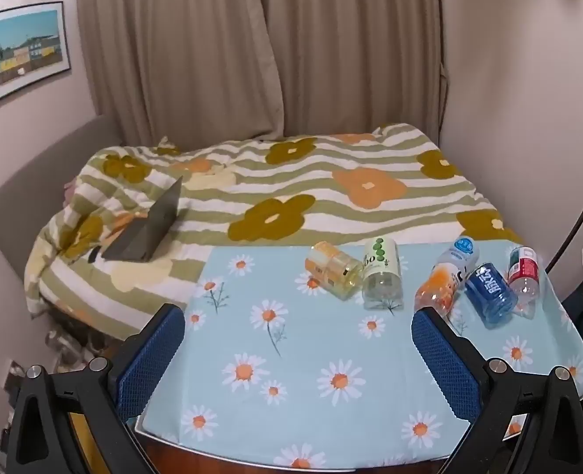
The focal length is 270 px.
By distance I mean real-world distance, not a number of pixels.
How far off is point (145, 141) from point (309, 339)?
5.685ft

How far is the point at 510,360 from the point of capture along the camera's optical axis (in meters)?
0.281

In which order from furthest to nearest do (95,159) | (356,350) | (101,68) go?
(101,68) > (95,159) > (356,350)

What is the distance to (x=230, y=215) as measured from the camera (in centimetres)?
98.3

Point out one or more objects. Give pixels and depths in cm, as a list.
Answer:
- open laptop (148, 233): 77.3 cm
- flowered quilt (302, 189): 99.6 cm
- daisy-print table (302, 391): 31.9 cm

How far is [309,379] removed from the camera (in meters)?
0.331

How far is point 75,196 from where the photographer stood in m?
0.865

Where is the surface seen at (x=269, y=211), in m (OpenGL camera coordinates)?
(-0.080, 0.092, -0.960)

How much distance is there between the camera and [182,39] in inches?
45.83

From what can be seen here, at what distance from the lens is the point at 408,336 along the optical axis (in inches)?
14.16

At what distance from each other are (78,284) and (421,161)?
1.521 m

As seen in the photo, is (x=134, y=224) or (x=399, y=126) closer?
(x=134, y=224)

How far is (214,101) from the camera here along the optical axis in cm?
141.7

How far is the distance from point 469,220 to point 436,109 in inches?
40.47

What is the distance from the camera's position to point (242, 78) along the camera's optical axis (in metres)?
1.315

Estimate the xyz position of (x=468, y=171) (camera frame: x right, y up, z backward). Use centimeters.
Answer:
(91.1, 33.3, -115.6)

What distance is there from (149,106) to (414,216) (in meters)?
1.645

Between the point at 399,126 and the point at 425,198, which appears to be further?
the point at 399,126
